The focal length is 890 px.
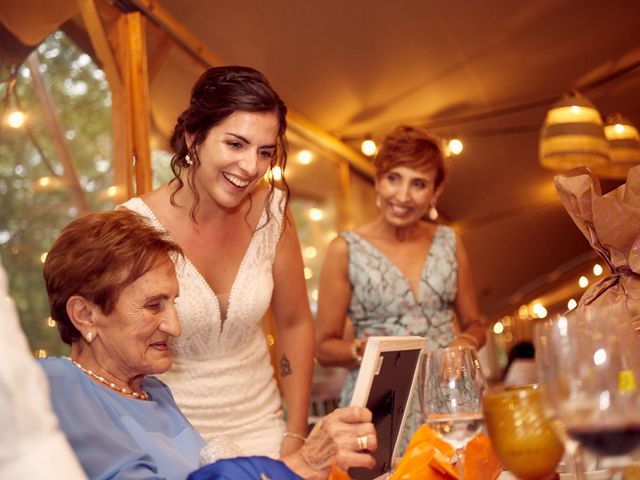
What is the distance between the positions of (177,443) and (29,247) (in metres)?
1.69

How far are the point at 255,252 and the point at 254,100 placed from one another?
470 mm

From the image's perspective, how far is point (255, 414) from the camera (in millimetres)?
2408

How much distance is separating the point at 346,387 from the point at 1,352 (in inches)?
101

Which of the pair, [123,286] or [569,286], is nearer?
[123,286]

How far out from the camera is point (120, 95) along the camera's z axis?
346cm

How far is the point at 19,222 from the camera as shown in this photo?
300cm

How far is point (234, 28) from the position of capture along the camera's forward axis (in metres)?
4.23

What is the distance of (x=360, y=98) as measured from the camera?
549 cm

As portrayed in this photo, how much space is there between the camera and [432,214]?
320 cm

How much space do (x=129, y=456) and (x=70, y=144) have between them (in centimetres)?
221

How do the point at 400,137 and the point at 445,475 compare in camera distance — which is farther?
the point at 400,137

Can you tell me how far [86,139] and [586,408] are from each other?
2822mm

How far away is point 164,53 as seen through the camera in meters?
3.89

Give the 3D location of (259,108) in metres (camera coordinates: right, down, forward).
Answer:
(-0.15, -0.33, 2.23)

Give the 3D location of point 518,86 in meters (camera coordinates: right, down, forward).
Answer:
(1.16, -0.90, 5.21)

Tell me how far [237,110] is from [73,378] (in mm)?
1017

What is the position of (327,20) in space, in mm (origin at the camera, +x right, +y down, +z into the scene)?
(38, -1098, 4445)

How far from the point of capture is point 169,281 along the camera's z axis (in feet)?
5.36

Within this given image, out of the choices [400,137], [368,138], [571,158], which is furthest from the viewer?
[368,138]

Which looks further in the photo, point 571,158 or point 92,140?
point 571,158

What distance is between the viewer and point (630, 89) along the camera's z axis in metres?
4.36

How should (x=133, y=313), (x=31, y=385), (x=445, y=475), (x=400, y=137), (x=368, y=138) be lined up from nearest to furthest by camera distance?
1. (x=31, y=385)
2. (x=445, y=475)
3. (x=133, y=313)
4. (x=400, y=137)
5. (x=368, y=138)
